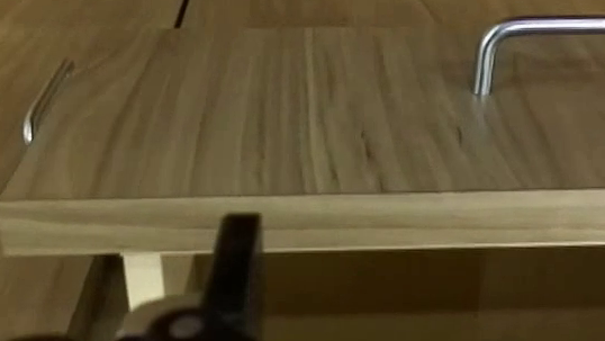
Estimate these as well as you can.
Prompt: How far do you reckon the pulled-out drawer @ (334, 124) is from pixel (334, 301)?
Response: About 10.5 centimeters, straight-line.

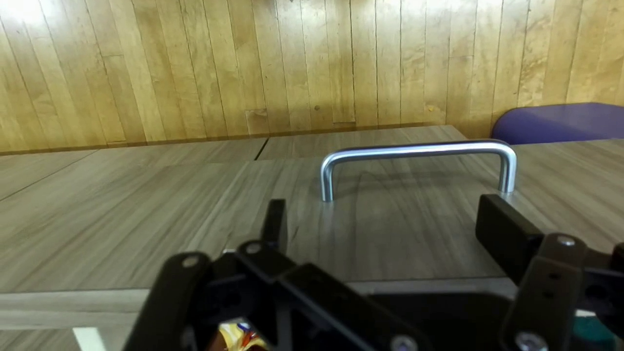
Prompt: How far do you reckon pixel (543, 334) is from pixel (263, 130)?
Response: About 92.6 centimeters, straight-line.

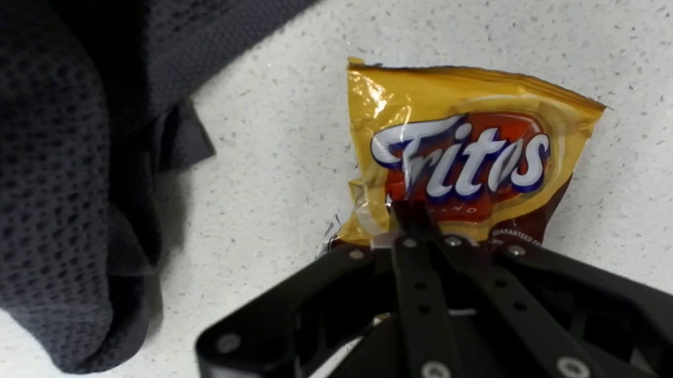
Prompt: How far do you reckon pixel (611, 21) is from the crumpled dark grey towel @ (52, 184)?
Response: About 23.0 centimeters, straight-line.

